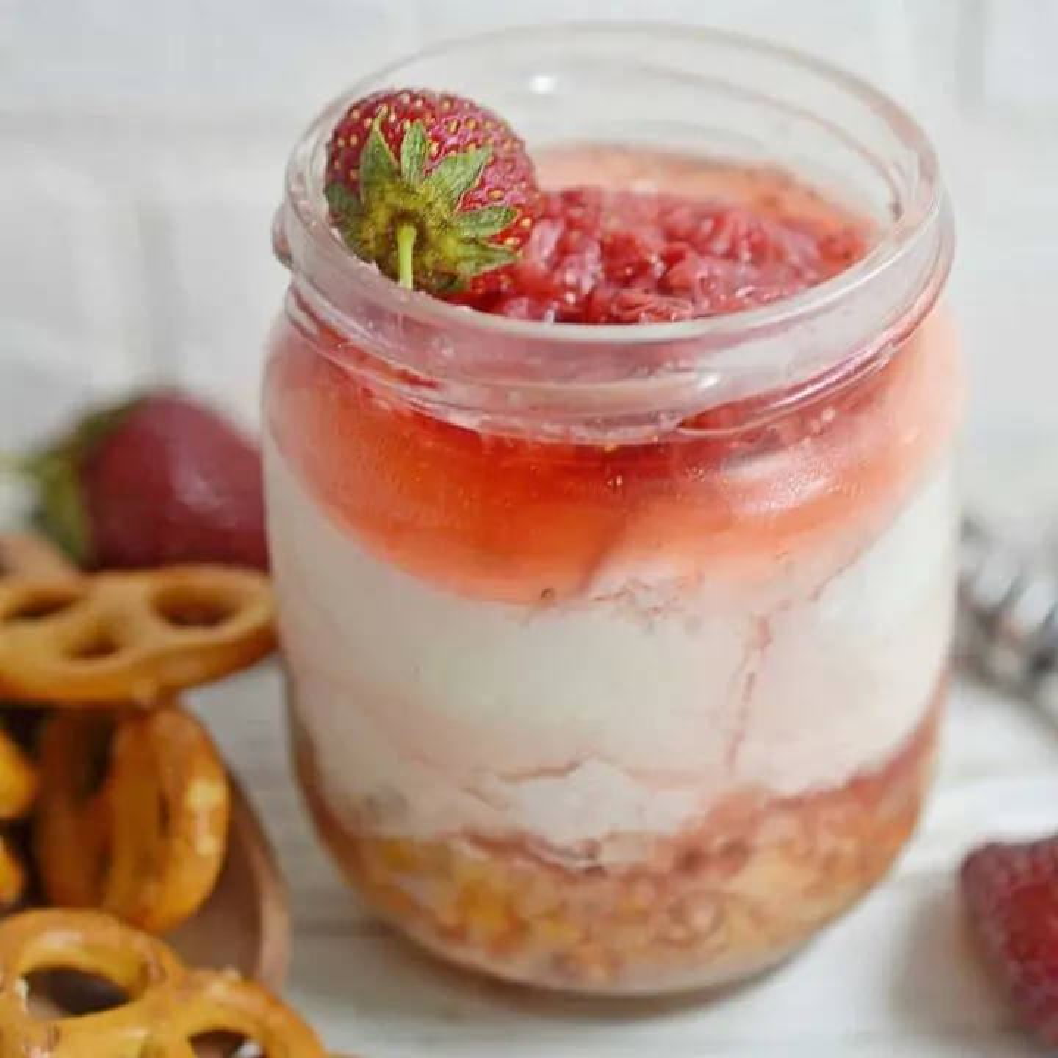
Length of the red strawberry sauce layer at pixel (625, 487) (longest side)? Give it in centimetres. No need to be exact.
7 centimeters
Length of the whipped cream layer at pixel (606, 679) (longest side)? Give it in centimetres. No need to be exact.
6 centimeters
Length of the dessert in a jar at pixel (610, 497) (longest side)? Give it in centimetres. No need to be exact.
10 centimeters
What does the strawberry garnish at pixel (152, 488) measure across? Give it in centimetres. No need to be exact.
2 centimeters
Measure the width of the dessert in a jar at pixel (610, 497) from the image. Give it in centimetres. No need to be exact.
7 centimeters
